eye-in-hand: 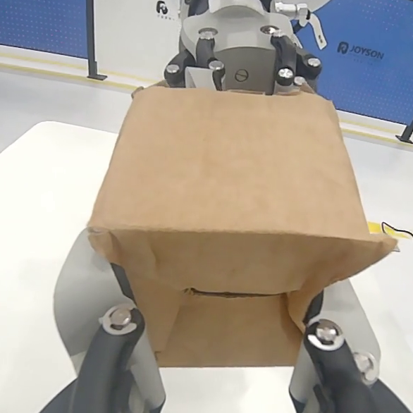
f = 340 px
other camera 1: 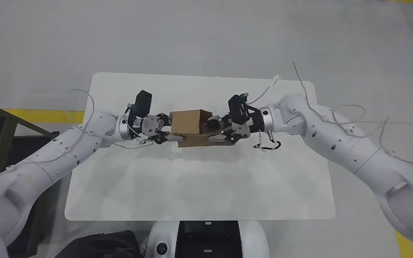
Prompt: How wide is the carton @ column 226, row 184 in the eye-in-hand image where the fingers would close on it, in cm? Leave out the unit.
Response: 7.7

